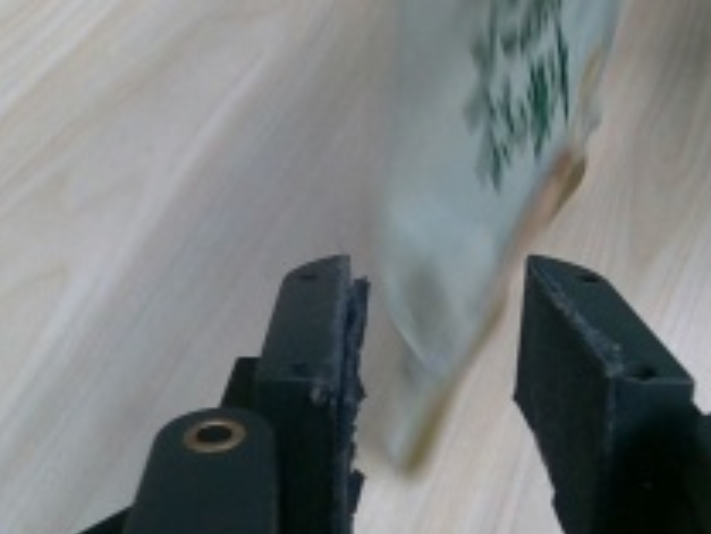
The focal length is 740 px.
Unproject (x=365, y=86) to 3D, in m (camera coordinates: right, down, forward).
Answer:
(0.004, -0.069, 0.284)

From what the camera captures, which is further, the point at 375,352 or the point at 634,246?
the point at 634,246

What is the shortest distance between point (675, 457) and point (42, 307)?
7.83 inches

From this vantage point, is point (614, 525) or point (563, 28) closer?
point (614, 525)

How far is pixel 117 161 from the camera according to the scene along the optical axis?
10.07 inches

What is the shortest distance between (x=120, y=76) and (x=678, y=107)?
0.719ft

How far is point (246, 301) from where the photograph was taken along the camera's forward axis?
0.23 m

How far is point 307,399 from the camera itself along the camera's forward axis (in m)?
0.08

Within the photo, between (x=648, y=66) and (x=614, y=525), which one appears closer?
(x=614, y=525)

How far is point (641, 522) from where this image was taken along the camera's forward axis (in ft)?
0.26

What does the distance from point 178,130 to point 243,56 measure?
4.3 cm

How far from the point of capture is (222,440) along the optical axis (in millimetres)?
72

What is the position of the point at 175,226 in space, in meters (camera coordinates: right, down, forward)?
(-0.059, -0.013, 0.246)

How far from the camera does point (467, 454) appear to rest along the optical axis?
0.717 feet

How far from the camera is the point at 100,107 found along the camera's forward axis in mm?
266

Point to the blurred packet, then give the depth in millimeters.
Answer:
(505, 83), 149 millimeters

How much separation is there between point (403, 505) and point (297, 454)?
14.2 cm

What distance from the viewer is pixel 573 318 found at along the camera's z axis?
3.44 inches
